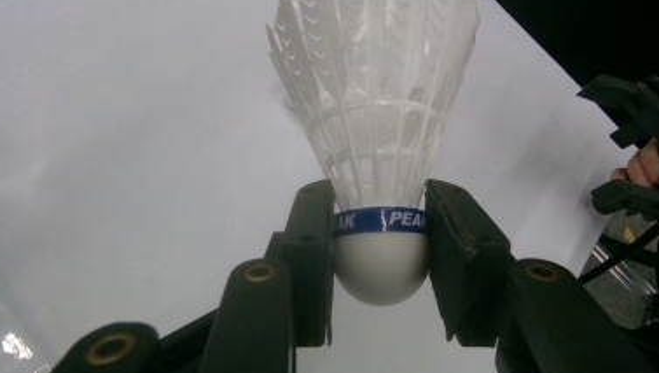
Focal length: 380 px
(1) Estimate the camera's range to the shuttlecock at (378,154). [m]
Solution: 0.082 meters
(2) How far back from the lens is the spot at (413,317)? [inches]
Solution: 11.4 inches
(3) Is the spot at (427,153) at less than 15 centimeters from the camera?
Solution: yep
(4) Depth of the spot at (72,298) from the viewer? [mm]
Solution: 228 millimeters
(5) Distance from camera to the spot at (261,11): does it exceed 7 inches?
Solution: yep
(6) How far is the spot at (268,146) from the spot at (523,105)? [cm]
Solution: 29.1 centimeters
